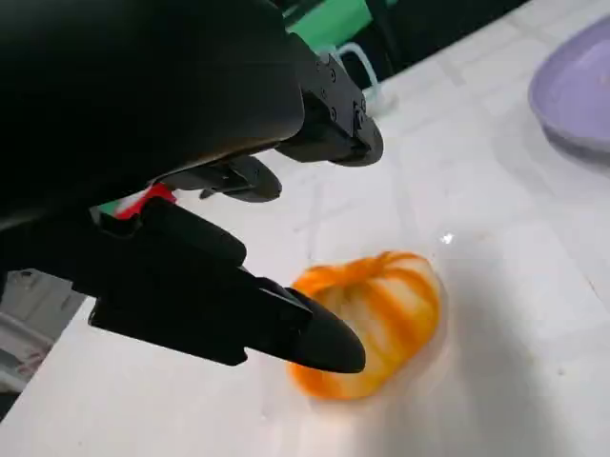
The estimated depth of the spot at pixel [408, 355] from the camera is 7.6 inches.
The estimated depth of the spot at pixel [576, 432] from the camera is 5.9 inches.
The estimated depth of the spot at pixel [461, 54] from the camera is 18.0 inches.
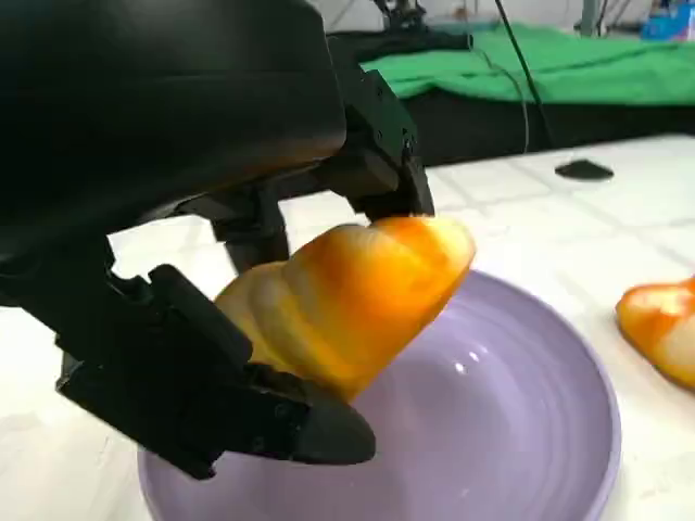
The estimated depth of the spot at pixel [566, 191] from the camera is 16.3 inches.
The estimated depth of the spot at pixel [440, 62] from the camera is 22.8 inches.
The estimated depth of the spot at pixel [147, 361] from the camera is 3.1 inches.
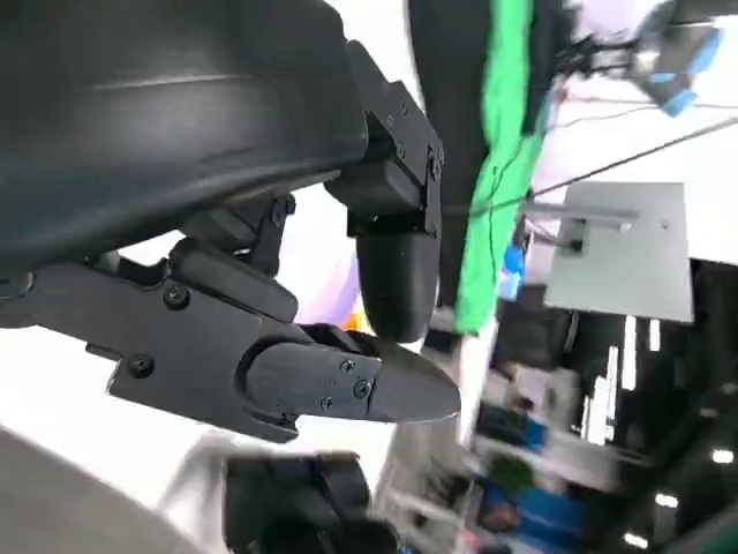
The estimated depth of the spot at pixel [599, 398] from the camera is 159.7 inches.
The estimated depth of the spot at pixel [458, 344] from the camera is 44.2 inches.
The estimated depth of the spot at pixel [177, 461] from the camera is 11.2 inches.
